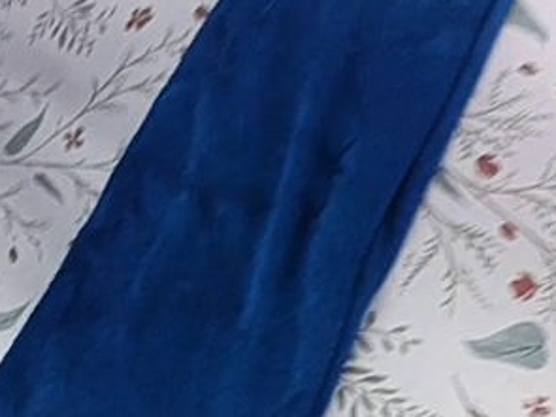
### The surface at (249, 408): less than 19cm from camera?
nope

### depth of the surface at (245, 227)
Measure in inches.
10.9in

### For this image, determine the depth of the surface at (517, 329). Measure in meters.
0.241m

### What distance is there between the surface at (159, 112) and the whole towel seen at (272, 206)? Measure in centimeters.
8.5cm

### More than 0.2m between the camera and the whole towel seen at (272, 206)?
yep

